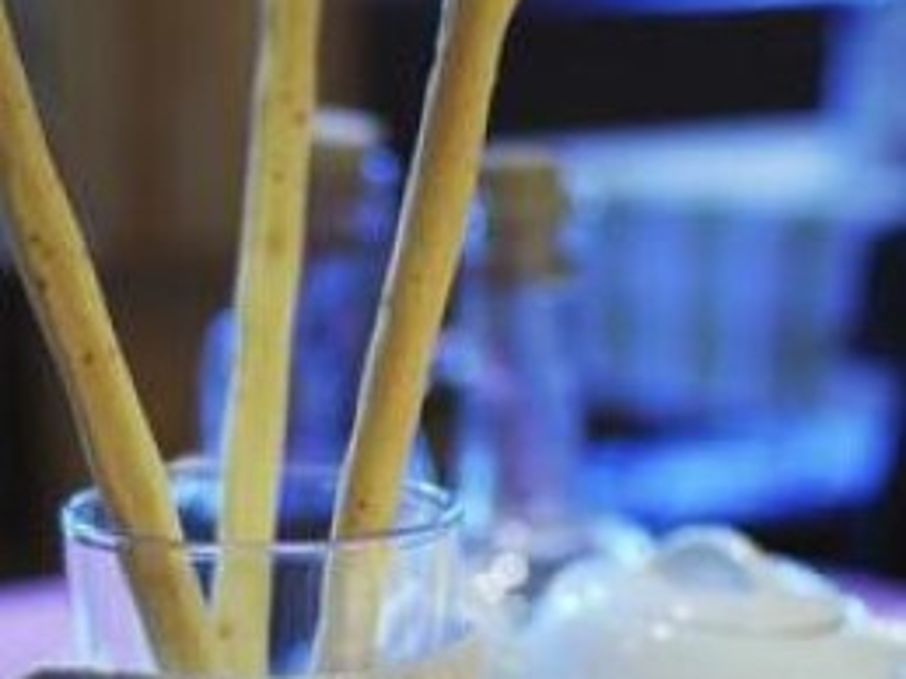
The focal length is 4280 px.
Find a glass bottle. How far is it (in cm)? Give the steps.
Pixel: (522, 386)
Edge pixels: (512, 141), (529, 600)
Size in the image = √((529 - 512)² + (600 - 141)²) = 459 px
Physical size ≈ 11.5 cm
Depth = focal length · physical size / size in the image = 4280 · 11.5 / 459 = 107.2 cm
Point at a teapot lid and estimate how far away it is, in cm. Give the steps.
Pixel: (722, 589)
Edge pixels: (571, 572), (848, 600)
Size in the image = √((848 - 571)² + (600 - 572)²) = 278 px
Physical size ≈ 5.2 cm
Depth = focal length · physical size / size in the image = 4280 · 5.2 / 278 = 80.1 cm
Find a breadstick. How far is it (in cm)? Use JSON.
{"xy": [271, 190], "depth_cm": 74.3}
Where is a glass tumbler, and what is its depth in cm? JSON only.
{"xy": [295, 656], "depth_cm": 70.8}
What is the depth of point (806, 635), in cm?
79.2
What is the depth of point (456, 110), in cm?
68.1
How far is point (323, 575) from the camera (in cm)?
69.9
